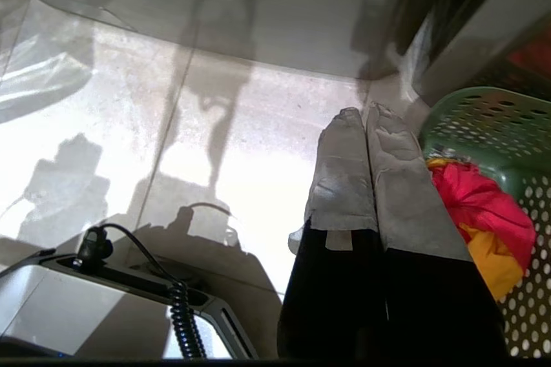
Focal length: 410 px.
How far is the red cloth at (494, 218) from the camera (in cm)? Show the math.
Actual size ≈ 18.3 cm
Edge pixels: (432, 168), (532, 248)
Apparent size = √((532 - 432)² + (248 - 168)²) = 128 px
Depth = focal length · actual size / apparent size = 410 · 18.3 / 128 = 58.6 cm
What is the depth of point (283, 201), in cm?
73.2
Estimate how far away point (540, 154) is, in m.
0.61
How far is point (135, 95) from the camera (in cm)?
74.8
